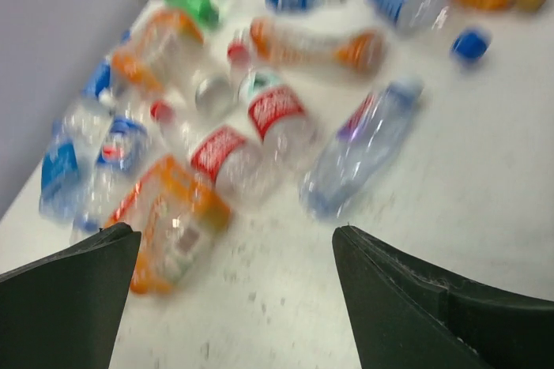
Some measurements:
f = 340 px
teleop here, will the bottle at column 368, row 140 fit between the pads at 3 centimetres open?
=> no
